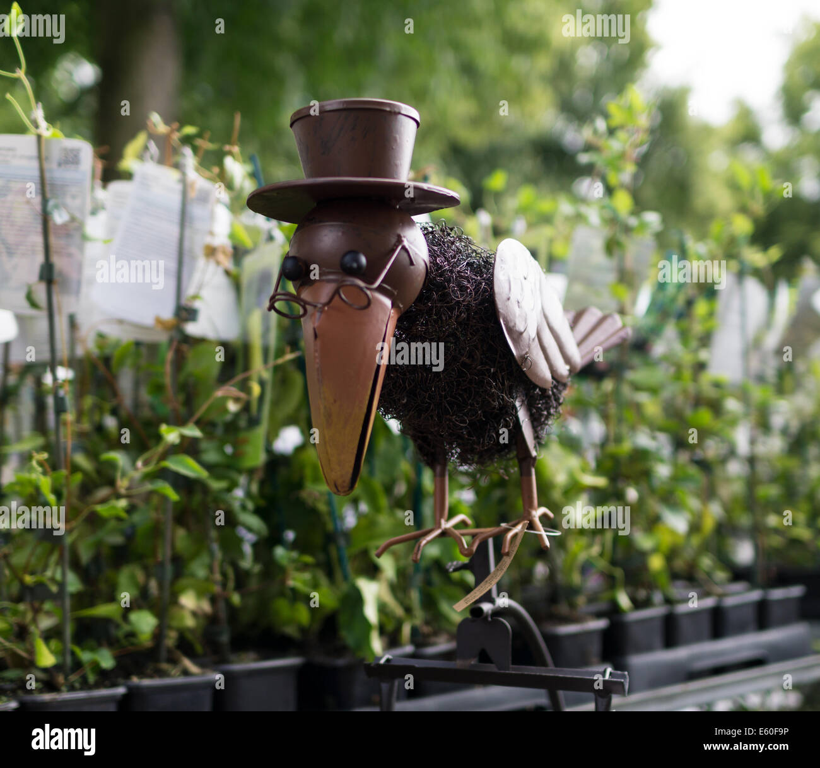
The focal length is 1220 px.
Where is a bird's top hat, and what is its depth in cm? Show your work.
Position in the image: (352, 161)
Edge pixels: (249, 195), (412, 151)
Span in pixels = sqrt((412 - 249)^2 + (195 - 151)^2) = 169 px
Real span ≈ 13.0 cm
Distance = focal length * real span / span in pixels = 1220 * 13.0 / 169 = 93.8 cm
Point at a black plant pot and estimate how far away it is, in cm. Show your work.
Position in the image: (342, 683)
Edge pixels: (298, 689), (412, 654)
Span in pixels = sqrt((412 - 298)^2 + (689 - 654)^2) = 119 px
Real span ≈ 13.6 cm
Distance = focal length * real span / span in pixels = 1220 * 13.6 / 119 = 139.4 cm
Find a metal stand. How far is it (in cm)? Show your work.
Position in the image: (500, 652)
Edge pixels: (365, 664), (628, 677)
Span in pixels = sqrt((628 - 365)^2 + (677 - 664)^2) = 263 px
Real span ≈ 23.3 cm
Distance = focal length * real span / span in pixels = 1220 * 23.3 / 263 = 108.1 cm
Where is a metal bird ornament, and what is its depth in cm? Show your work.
Position in the image: (418, 306)
Edge pixels: (303, 109), (546, 545)
Span in pixels = sqrt((546 - 303)^2 + (545 - 109)^2) = 499 px
Real span ≈ 40.0 cm
Distance = focal length * real span / span in pixels = 1220 * 40.0 / 499 = 97.8 cm
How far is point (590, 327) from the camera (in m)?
1.237
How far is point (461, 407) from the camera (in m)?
1.035
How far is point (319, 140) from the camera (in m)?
0.944
